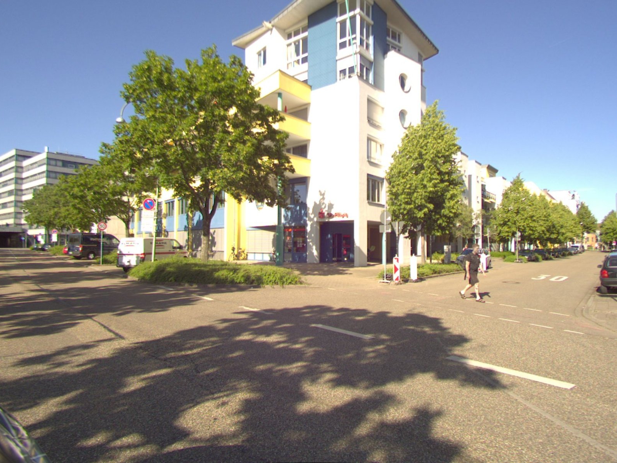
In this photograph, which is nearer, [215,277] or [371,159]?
[215,277]

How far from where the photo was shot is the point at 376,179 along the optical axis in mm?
27772

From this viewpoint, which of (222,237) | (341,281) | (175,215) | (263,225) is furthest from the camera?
(175,215)

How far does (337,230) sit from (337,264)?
2.89 metres

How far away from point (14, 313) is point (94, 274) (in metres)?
14.1

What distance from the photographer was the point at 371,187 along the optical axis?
90.1ft

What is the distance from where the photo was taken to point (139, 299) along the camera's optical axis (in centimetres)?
1128

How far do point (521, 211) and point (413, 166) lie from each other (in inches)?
1017

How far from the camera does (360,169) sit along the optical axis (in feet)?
85.3

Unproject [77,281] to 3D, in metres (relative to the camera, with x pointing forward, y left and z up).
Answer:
(17.04, 10.13, -2.13)

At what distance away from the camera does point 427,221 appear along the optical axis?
2256 cm

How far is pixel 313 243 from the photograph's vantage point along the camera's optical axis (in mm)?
28101

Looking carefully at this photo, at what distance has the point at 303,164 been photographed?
27.9 m

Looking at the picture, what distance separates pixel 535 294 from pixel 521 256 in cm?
3287

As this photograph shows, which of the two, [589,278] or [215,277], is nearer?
[215,277]

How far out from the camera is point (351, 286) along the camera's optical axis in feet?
51.9

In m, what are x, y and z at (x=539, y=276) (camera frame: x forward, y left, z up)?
(21.48, -12.98, -2.47)

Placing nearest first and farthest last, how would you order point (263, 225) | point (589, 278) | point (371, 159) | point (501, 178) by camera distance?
point (589, 278)
point (371, 159)
point (263, 225)
point (501, 178)

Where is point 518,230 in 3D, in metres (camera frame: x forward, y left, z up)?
(41.93, -23.00, 0.12)

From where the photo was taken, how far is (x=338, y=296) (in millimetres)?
12479

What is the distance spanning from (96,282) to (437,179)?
18.7m

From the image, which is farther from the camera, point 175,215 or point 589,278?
point 175,215

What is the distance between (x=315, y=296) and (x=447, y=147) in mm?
13003
